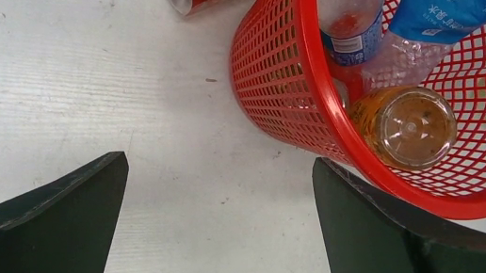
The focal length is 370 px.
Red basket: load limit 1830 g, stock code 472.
(1) How far to go forward till I'm level with the bin at pixel (279,70)? Write numbers in words.
Solution: Eleven centimetres
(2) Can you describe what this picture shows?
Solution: A red mesh-sided basket holding plastic bottles and other items stands on a pale wood-grain surface, with two dark gripper fingers at the bottom of the view.
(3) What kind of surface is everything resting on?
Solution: A pale wood-grain surface
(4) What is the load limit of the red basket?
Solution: 1830 g
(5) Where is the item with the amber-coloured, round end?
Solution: Inside the red basket
